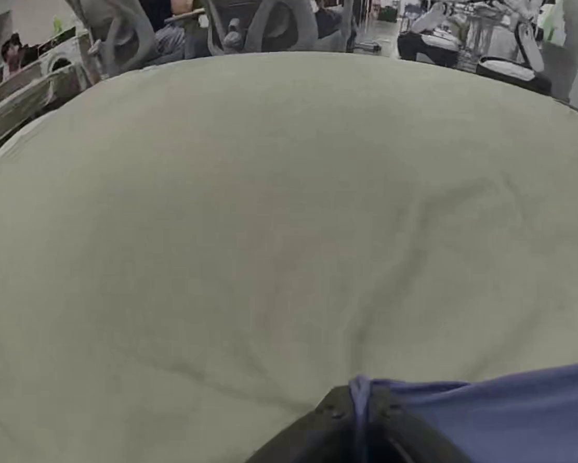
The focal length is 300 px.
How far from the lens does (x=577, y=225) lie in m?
0.178

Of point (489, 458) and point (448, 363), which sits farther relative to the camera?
point (448, 363)

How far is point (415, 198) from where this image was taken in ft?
0.687

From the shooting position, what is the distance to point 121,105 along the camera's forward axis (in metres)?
0.506

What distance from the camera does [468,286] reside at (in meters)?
0.147

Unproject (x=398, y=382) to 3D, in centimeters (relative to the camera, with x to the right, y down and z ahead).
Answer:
(4.6, 6.7, 11.2)

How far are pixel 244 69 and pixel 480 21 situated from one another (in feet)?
11.443

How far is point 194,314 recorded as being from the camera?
0.502ft

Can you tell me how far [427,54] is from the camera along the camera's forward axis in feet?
8.790

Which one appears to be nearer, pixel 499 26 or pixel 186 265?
pixel 186 265

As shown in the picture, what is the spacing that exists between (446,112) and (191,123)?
34.1 centimetres

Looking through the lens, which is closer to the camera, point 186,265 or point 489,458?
point 489,458

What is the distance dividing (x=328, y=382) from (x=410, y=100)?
1.347 feet

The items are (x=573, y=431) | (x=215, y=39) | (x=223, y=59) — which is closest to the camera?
(x=573, y=431)

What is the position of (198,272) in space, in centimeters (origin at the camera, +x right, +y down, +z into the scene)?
(-5.5, 2.3, 17.4)

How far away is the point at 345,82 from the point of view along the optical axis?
0.451 m

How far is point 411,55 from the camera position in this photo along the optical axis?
2.751 m

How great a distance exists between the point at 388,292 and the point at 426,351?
0.039 m

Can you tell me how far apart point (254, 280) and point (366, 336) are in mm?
70

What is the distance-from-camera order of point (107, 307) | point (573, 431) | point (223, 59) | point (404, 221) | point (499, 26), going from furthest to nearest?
point (499, 26) > point (223, 59) > point (404, 221) > point (107, 307) > point (573, 431)

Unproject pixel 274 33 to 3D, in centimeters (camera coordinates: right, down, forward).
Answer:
(-8.5, -68.8, 90.4)

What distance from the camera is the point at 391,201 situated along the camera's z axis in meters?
0.209

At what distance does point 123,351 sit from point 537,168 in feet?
1.330
